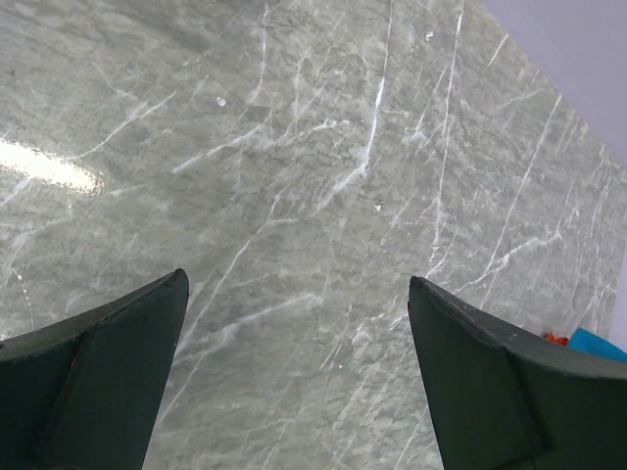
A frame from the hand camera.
What depth does the camera see point <415, 30> at?
Answer: 399 millimetres
Please tell me the depth of point <453, 48> as seen from the camera.
Answer: 431 millimetres
Judging by depth only, is point <471, 212> nearer to the viewer than point <592, 288>? Yes or no?
Answer: yes
